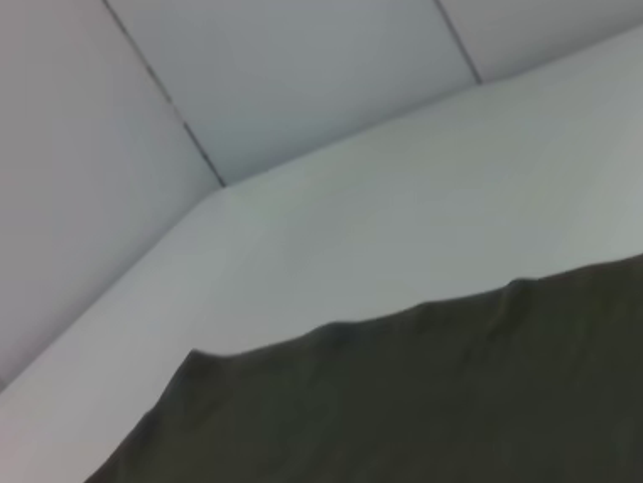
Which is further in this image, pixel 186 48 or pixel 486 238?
pixel 186 48

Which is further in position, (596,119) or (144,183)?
(144,183)

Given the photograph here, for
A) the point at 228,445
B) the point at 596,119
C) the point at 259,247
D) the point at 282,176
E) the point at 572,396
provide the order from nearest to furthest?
the point at 572,396 < the point at 228,445 < the point at 596,119 < the point at 259,247 < the point at 282,176

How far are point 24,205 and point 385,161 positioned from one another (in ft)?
1.233

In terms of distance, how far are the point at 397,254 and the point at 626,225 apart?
0.672 ft

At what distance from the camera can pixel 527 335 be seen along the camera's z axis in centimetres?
52.1

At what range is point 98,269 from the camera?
1.126 metres

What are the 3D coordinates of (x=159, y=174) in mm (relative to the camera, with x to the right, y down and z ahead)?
(-190, -79, 1218)

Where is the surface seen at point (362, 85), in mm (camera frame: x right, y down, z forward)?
(44, -169, 1099)

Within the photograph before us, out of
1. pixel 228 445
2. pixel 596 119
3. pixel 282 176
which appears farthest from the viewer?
pixel 282 176

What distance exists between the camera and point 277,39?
1.120 m

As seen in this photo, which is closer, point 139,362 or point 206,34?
point 139,362

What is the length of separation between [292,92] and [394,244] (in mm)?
438

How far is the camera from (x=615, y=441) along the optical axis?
404 millimetres

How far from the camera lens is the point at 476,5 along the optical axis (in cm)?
97.9

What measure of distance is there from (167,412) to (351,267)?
0.168 meters

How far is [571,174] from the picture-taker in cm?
68.3

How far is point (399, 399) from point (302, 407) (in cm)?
8.2

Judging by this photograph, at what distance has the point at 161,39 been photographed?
1.205 m

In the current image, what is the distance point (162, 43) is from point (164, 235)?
0.226m

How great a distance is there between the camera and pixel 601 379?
0.449 metres

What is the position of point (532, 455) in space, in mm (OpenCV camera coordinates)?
(88, 89, 427)

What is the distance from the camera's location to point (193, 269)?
1019mm
